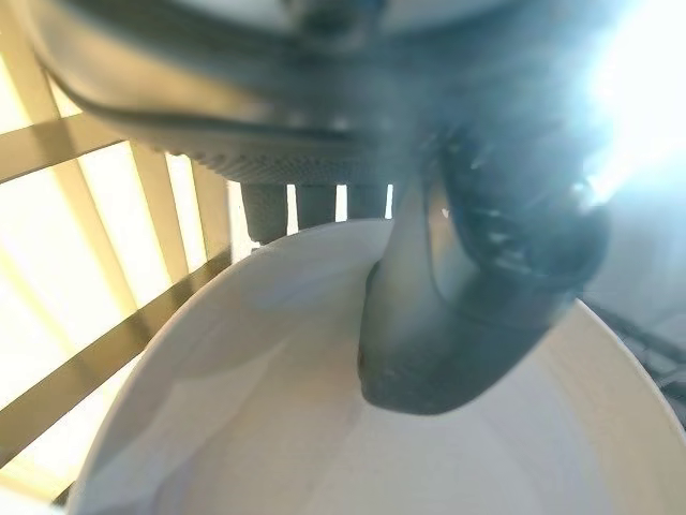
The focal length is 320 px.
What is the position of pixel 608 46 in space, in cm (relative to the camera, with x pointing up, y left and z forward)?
(8.2, -9.2, 11.6)

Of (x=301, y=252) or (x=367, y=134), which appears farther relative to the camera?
(x=301, y=252)

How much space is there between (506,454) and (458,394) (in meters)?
0.06

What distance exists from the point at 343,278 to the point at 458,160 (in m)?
0.05

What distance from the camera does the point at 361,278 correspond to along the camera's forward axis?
0.330ft

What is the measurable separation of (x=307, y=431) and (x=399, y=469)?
0.03 m

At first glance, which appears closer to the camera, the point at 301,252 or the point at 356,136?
the point at 356,136

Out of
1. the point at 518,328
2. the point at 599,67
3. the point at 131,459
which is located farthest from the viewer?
the point at 599,67

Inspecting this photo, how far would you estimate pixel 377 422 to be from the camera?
0.11m

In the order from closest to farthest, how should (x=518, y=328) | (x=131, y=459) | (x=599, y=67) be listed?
(x=518, y=328)
(x=131, y=459)
(x=599, y=67)

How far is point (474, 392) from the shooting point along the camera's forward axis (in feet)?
0.24

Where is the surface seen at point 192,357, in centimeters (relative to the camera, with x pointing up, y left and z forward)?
(-2.2, 4.3, 8.6)

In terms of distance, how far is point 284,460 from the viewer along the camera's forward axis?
93mm

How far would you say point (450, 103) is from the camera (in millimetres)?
66

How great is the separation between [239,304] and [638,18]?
207 mm

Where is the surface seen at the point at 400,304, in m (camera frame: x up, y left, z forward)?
(-0.006, -0.009, 0.065)

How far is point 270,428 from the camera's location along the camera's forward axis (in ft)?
0.32

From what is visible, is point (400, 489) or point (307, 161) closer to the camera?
point (307, 161)

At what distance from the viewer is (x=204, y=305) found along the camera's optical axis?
3.41 inches

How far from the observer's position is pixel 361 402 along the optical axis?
107 millimetres

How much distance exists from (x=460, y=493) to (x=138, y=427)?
3.73 inches

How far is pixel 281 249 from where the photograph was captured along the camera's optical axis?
0.298ft

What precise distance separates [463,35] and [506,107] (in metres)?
0.02
